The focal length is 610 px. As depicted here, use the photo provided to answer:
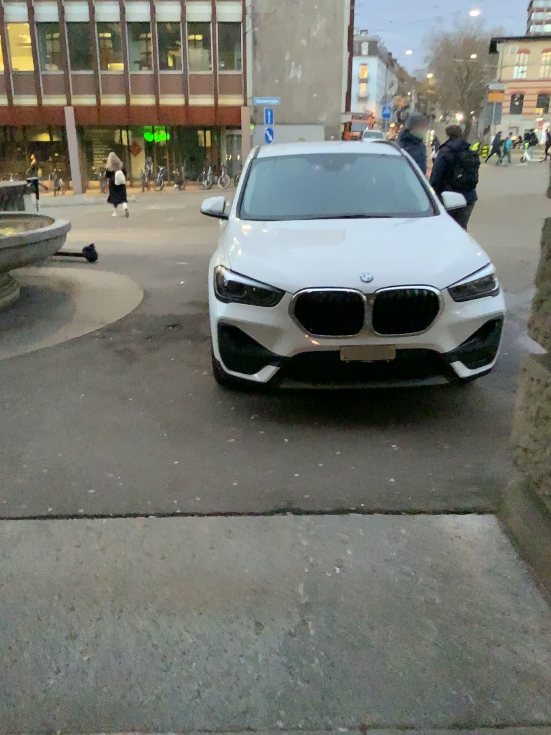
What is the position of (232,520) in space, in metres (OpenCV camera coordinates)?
(-0.18, 0.68, 2.59)

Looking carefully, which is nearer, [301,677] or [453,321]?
[301,677]

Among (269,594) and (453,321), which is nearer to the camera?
(269,594)

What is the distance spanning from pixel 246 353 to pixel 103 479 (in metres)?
1.10

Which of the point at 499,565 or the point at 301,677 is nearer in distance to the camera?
the point at 301,677

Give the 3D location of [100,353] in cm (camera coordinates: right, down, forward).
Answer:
(-135, -5, 473)

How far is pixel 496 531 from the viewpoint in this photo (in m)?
2.46

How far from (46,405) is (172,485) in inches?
53.0

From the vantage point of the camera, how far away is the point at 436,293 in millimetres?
3389

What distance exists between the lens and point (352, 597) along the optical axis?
6.92ft

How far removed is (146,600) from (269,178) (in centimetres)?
347

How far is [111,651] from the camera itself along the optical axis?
1.87m

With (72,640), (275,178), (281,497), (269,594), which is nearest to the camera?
(72,640)

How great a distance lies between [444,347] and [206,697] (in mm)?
2257

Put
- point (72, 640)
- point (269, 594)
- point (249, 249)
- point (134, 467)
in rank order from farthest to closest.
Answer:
point (249, 249)
point (134, 467)
point (269, 594)
point (72, 640)

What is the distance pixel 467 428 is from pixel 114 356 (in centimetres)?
264

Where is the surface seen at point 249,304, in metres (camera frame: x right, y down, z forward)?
(-0.14, -0.32, 3.51)

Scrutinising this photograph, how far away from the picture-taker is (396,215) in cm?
436

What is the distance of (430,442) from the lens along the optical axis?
328cm

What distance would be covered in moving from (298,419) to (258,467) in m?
0.62

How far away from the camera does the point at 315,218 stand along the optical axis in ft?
14.2

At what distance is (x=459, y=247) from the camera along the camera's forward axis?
3.69 metres

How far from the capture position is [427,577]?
87.0 inches
